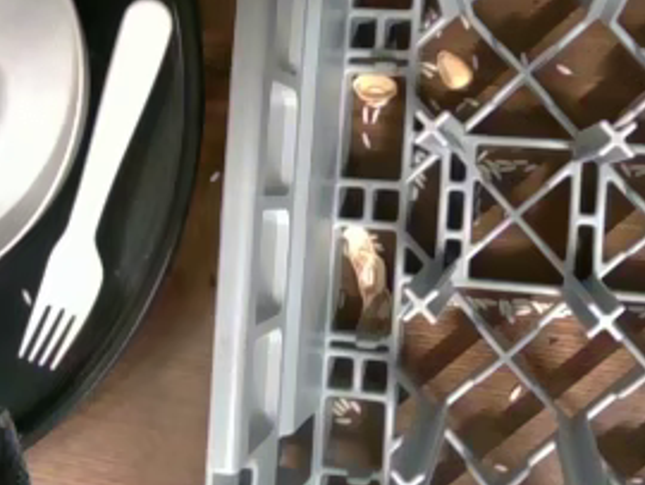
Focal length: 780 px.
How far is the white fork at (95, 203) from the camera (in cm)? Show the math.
Physical span ≈ 16.3 cm
Edges: (45, 364), (159, 4)
Apparent span = √((159 − 45)² + (364 − 4)²) = 378 px
Depth = focal length × physical span ÷ apparent span = 780 × 16.3 ÷ 378 = 33.6 cm
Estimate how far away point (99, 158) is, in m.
0.33
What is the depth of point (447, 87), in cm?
31.2
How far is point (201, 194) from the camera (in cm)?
33.2
